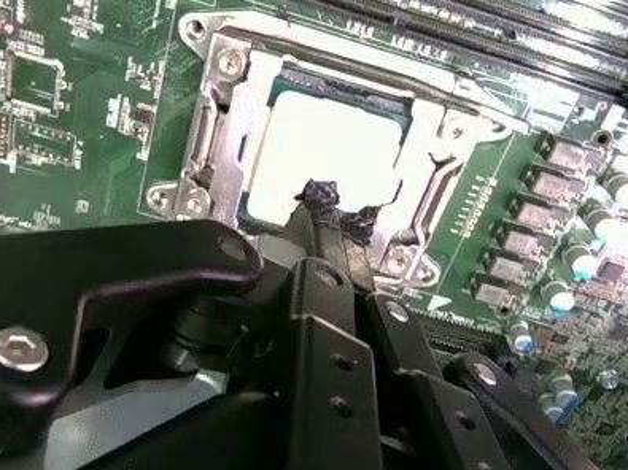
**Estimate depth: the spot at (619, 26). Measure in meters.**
~0.180 m

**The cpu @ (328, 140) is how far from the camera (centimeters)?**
~19.0 cm

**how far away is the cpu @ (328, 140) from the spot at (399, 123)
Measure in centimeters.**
~2.2 cm

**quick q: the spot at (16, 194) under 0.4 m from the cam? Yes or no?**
Yes

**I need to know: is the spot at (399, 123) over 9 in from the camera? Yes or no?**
No

